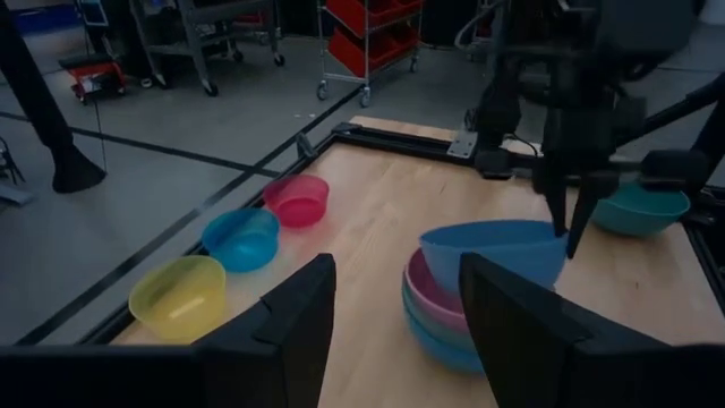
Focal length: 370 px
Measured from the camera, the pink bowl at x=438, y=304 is 0.406 metres away.
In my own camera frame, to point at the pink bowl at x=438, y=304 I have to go down.
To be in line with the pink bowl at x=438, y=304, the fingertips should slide 0.071 metres to the right.
